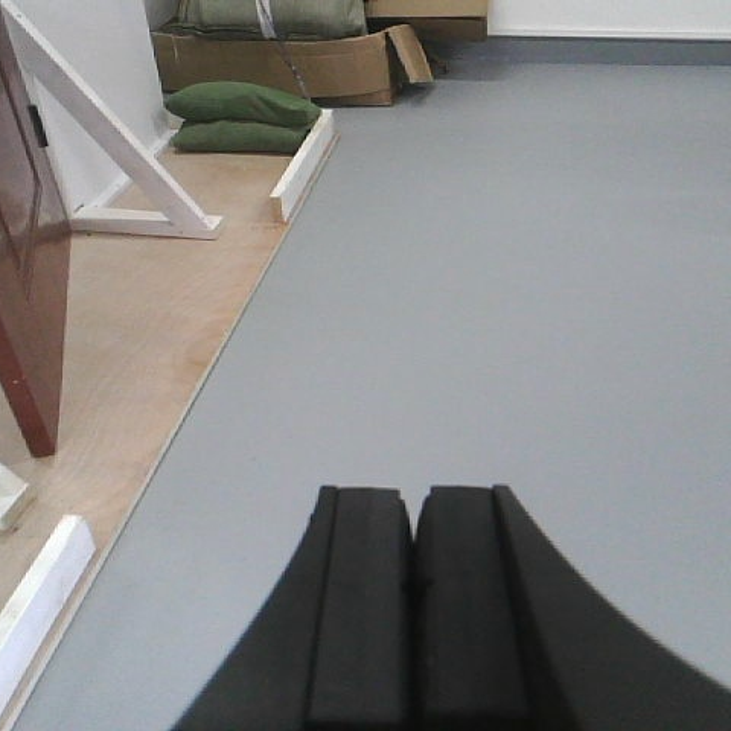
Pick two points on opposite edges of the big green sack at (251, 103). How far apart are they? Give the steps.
True size: about 47.6 cm
Endpoints: (168, 98), (317, 107)
Size in pixels = sqrt((317 - 168)^2 + (107 - 98)^2) = 149 px
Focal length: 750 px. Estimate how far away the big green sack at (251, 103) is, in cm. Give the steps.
Distance from the camera = focal length * true size / size in pixels = 750 * 47.6 / 149 = 239.6 cm
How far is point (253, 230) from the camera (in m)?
2.046
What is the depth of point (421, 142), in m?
2.552
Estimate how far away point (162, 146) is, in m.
2.490
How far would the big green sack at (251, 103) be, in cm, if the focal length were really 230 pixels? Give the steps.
Distance from the camera = focal length * true size / size in pixels = 230 * 47.6 / 149 = 73.5 cm
